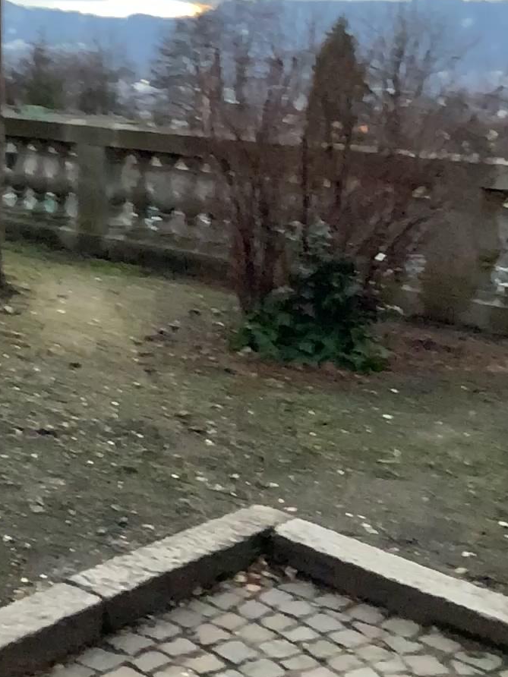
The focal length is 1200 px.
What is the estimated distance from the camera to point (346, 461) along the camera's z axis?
4.35 metres

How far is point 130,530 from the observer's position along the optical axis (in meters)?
3.59

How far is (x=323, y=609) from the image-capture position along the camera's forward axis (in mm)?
3406

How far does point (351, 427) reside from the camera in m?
4.71

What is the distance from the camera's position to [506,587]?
3448 millimetres

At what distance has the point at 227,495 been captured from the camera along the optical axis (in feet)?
12.9

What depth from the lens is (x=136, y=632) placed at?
10.4ft
